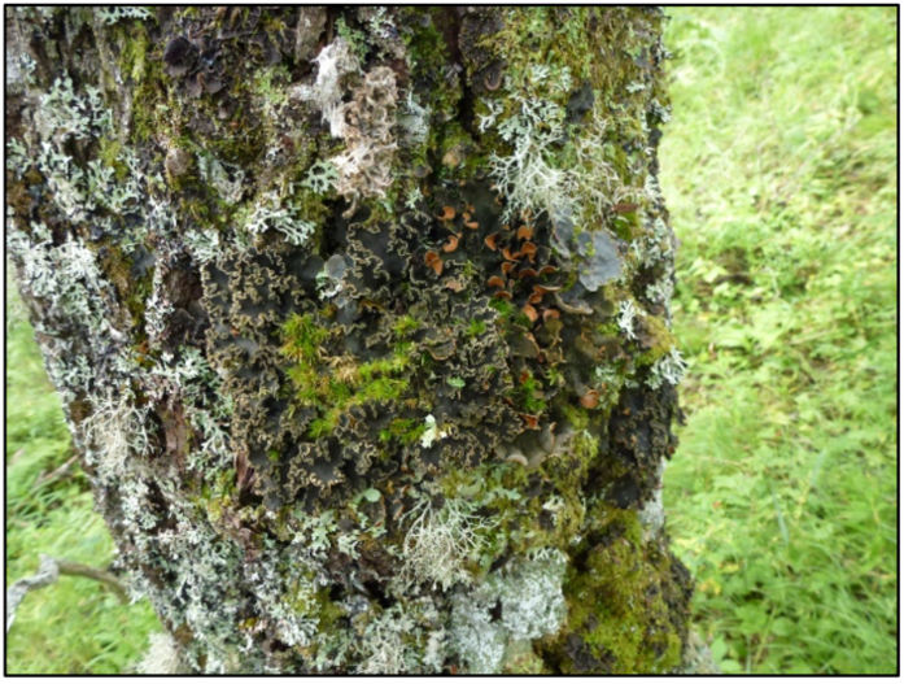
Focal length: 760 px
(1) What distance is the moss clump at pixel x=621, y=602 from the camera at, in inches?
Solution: Depth: 16.4 inches.
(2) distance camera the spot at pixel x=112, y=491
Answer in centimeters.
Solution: Depth: 40.3 centimeters.
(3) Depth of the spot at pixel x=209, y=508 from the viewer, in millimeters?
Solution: About 362 millimeters from the camera.
